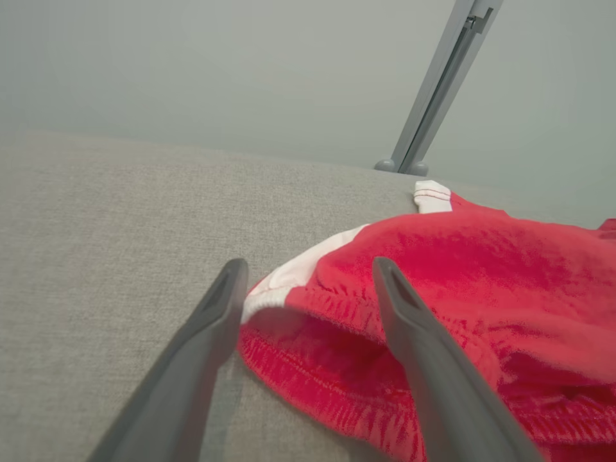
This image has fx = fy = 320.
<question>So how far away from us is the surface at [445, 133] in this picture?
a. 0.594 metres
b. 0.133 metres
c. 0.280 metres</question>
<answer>a</answer>
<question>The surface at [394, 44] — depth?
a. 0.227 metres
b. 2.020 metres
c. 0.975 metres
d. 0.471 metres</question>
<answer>d</answer>
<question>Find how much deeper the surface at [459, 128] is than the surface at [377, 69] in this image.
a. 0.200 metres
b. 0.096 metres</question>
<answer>b</answer>
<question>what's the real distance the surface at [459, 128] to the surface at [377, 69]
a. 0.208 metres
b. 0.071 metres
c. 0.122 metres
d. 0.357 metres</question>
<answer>a</answer>
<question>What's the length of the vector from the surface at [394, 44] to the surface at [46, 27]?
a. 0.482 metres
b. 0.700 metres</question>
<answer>a</answer>
